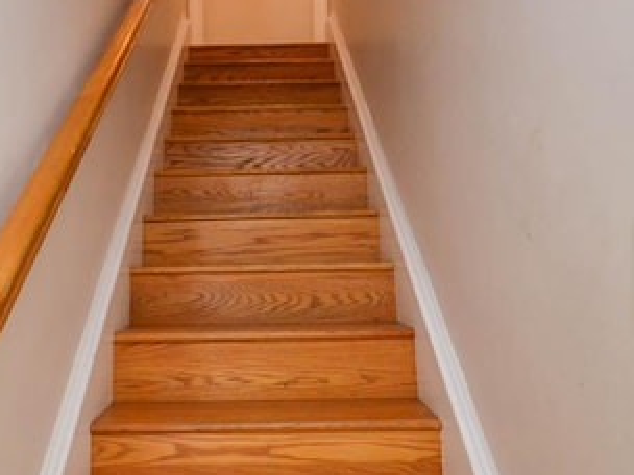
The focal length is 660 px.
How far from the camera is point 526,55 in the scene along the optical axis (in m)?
1.03

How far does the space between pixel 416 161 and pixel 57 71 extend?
0.91 m

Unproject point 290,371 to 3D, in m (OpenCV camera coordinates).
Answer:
(-0.07, 0.33, 1.63)

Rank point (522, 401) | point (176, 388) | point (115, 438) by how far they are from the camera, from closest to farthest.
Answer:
point (522, 401), point (115, 438), point (176, 388)

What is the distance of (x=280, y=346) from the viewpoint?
163cm

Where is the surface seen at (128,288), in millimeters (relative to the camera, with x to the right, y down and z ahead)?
(-530, 143, 1809)

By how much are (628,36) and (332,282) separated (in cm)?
123

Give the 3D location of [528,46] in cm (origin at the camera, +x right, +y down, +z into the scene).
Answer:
(31, -28, 102)

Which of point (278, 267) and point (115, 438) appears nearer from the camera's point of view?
point (115, 438)

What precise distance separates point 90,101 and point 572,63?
767mm

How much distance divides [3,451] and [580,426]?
32.4 inches

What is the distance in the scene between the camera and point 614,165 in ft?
2.65

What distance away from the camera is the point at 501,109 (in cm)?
114

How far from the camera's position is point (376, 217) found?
211 centimetres

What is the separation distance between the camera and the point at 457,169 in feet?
4.58

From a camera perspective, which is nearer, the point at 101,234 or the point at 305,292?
the point at 101,234

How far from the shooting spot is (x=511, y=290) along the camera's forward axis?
3.69ft

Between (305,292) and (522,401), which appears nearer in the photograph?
(522,401)

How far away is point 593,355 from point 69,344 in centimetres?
96

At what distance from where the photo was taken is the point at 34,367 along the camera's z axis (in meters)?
1.11

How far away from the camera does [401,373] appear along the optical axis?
1.66m

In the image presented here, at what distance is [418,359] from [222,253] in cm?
74

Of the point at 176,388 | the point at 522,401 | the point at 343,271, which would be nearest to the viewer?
the point at 522,401
